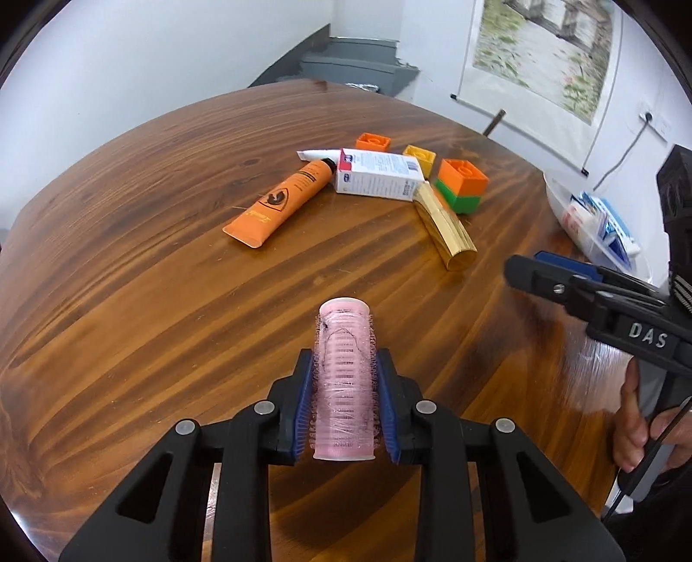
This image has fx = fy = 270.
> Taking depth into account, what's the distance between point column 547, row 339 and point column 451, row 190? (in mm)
I'd say 143 millimeters.
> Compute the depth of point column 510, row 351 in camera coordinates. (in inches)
Estimated at 5.6 inches.
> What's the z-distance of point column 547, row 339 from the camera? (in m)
0.149 meters.
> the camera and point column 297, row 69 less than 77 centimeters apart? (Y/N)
N
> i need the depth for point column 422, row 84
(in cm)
That's 114.8 centimeters.
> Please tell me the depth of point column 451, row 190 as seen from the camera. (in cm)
That's 20.1 centimeters.
